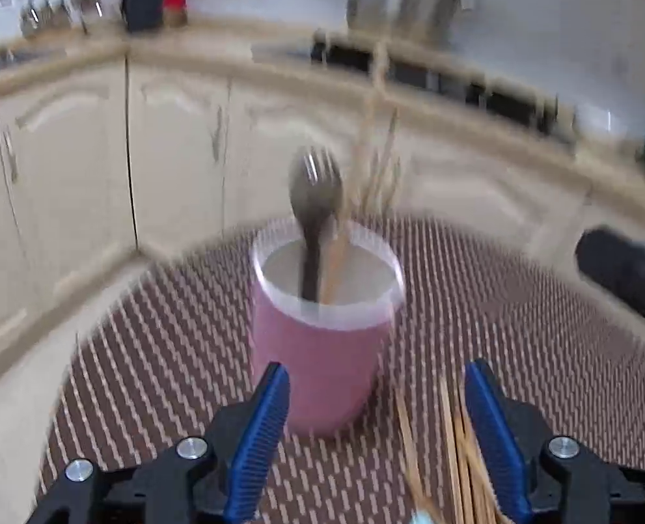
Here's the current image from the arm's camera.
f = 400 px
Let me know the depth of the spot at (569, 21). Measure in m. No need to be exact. 0.85
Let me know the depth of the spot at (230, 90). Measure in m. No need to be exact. 0.86
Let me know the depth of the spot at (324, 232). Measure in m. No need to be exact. 0.24
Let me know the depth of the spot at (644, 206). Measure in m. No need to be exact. 0.57
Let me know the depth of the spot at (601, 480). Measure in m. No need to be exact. 0.06
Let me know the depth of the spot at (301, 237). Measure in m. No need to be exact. 0.24
